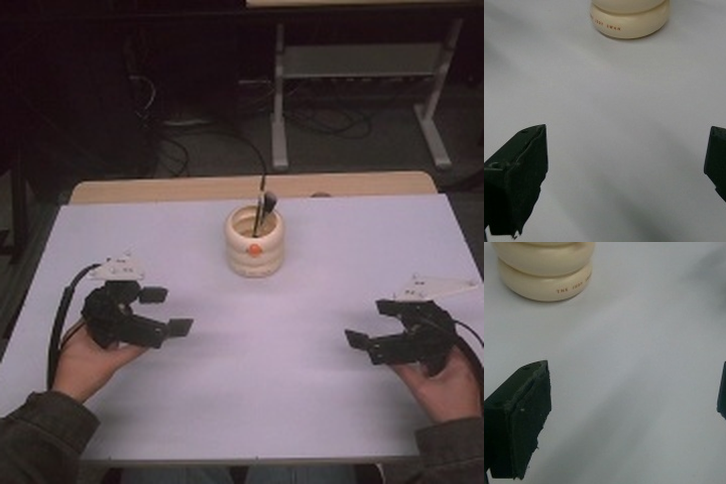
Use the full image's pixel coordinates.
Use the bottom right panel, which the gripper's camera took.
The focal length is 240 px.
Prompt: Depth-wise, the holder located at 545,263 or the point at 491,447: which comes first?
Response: point at 491,447

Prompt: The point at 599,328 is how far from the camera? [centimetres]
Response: 25.2

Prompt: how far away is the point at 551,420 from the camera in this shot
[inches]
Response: 7.6

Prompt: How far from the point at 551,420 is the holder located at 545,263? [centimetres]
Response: 14.0

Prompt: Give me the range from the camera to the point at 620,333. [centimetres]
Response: 25.2

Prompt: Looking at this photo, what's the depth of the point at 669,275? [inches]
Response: 12.8

